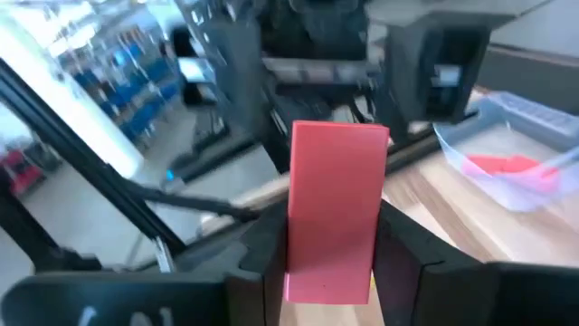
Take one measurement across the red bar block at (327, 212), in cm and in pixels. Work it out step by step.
Real size ≈ 2.7 cm
Edges: (288, 210), (376, 216)
Apparent size = √((376 - 288)² + (216 - 210)²) = 88 px
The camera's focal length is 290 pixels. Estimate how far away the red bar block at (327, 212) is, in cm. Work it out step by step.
Depth = focal length · real size / apparent size = 290 · 2.7 / 88 = 8.9 cm
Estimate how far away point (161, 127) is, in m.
5.151
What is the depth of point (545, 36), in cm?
234.6
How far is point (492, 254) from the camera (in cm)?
39.5
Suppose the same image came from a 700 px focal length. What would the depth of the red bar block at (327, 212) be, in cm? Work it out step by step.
Depth = focal length · real size / apparent size = 700 · 2.7 / 88 = 21.5 cm
